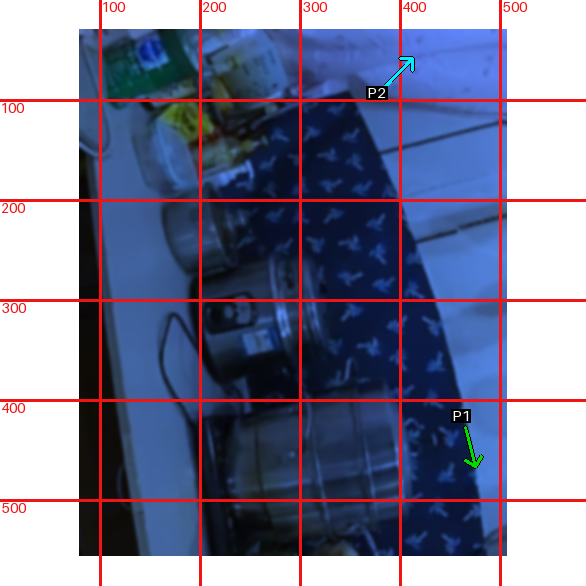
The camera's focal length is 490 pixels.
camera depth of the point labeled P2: 120cm
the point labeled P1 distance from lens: 109cm
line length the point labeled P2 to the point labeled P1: 102cm
